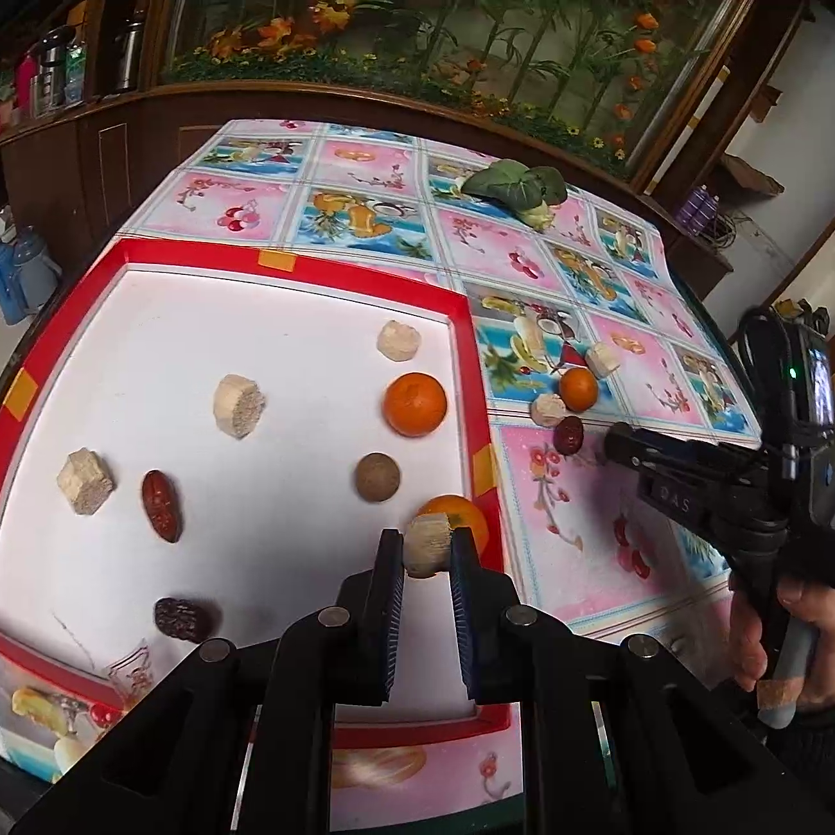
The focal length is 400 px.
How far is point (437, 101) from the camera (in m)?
0.913
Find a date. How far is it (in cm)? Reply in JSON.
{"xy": [157, 488], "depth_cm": 14.0}
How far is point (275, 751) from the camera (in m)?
0.039
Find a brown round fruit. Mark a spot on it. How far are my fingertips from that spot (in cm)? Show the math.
Where the fingertips would meet: at (424, 541), depth ≈ 13.1 cm
Brown round fruit: at (378, 476), depth ≈ 17.7 cm
Ahead = object depth - fingertip depth = 17.7 - 13.1 = 4.6 cm
Right of the fingertips ≈ -2.1 cm
Down from the fingertips ≈ -1.8 cm
Total distance = sqrt(ahead^2 + right^2 + down^2) = sqrt(4.6^2 + (-2.1)^2 + (-1.8)^2) = 5.4 cm
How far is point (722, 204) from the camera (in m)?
1.096
